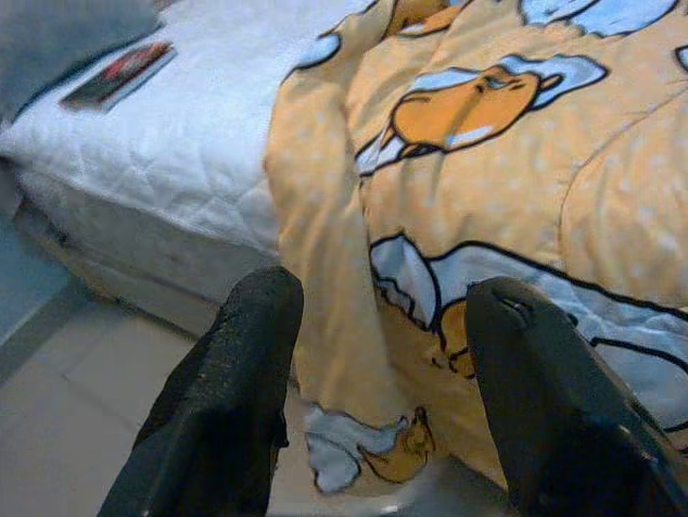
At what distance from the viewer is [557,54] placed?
45.0cm

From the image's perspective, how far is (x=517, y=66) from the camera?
17.87 inches

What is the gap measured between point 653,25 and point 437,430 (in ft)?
1.808

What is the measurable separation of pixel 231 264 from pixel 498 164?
0.430 metres

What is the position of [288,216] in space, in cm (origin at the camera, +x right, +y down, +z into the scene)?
(-5.7, -4.2, 45.4)

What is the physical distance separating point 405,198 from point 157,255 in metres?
0.577

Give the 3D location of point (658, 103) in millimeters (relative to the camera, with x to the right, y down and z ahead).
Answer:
(266, -131, 368)

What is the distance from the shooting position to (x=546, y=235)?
359 mm

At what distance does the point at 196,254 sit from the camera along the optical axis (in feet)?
2.347

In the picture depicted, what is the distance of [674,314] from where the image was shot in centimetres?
31.8

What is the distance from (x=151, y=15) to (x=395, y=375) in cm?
99.7

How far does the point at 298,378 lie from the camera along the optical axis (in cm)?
57.8

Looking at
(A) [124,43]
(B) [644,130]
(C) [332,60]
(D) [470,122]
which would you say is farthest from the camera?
(A) [124,43]

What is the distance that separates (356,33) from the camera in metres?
0.523

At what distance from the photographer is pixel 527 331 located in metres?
0.074

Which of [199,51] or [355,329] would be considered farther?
[199,51]

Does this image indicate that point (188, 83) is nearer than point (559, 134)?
No

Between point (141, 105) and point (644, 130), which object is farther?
point (141, 105)

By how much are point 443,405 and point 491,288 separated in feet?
1.688

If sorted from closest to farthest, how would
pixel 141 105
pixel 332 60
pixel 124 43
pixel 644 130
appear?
pixel 644 130, pixel 332 60, pixel 141 105, pixel 124 43

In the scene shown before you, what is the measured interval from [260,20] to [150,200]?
0.458 metres

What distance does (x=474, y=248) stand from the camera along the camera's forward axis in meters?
0.392

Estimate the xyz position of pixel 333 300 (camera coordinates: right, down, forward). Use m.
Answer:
(-0.010, 0.045, 0.465)
